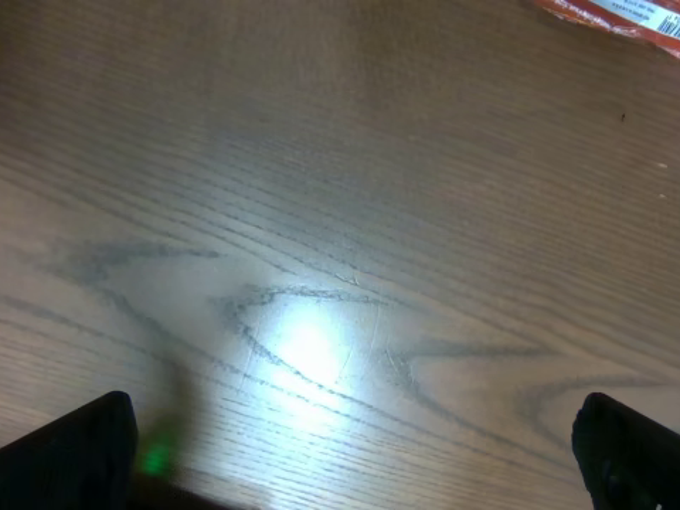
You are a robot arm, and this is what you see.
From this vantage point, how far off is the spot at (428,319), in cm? 28.8 cm from the camera.
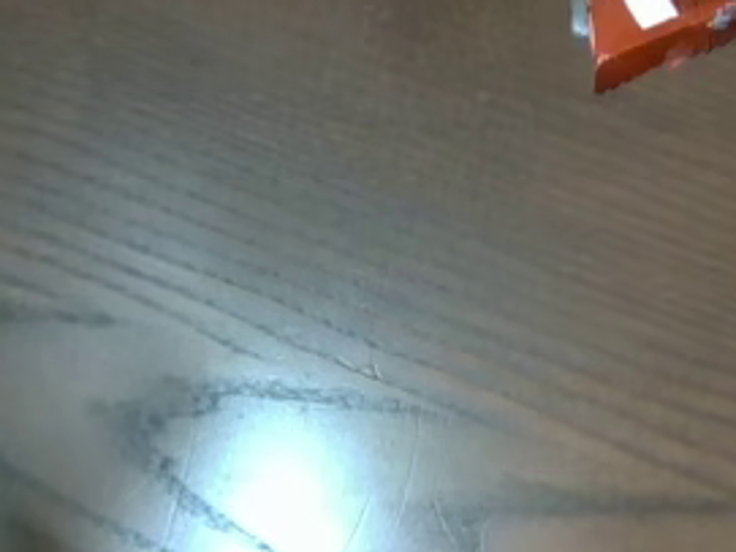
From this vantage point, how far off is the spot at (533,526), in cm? 29.5 cm from the camera.
